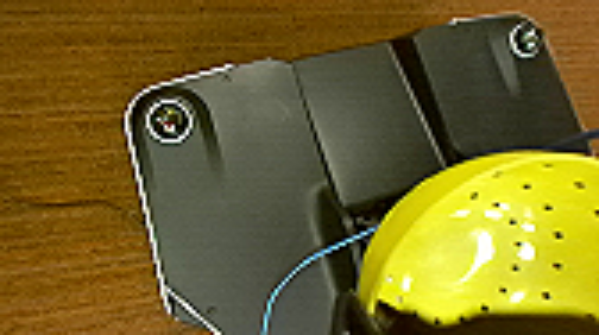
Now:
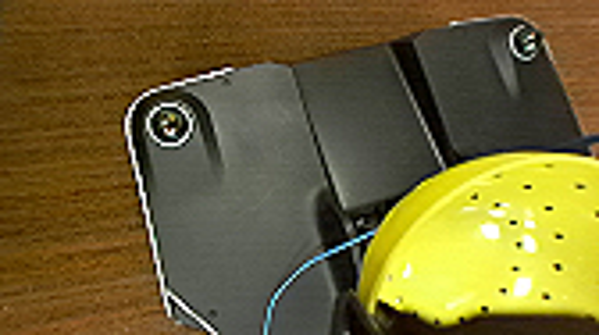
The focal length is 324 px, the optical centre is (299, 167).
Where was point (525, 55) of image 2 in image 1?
[526, 52]
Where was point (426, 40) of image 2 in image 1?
[426, 38]
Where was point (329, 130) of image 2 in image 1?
[329, 127]
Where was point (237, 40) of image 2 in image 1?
[238, 37]
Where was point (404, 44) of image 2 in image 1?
[404, 41]
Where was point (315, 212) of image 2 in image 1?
[315, 210]
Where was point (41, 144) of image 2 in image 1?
[40, 140]
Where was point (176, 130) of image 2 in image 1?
[176, 126]
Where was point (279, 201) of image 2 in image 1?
[279, 198]
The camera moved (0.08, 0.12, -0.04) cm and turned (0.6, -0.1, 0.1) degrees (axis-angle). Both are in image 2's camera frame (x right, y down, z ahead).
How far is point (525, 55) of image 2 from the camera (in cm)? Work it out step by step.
Same point in image 1: (526, 52)
Lens distortion: small
Without the rotation = (526, 52) rotated by (-0.6, 0.1, -0.1) degrees = (526, 55)
Disparity in x = 526 - 525 = 1 px, too small to triangulate
Estimated depth ≈ 51.0 cm
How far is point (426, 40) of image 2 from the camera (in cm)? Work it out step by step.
Same point in image 1: (426, 38)
Lens distortion: small
Without the rotation = (426, 38) rotated by (-0.6, 0.1, -0.1) degrees = (426, 42)
Disparity in y = 42 - 40 = 2 px, too small to triangulate
Estimated depth ≈ 49.6 cm
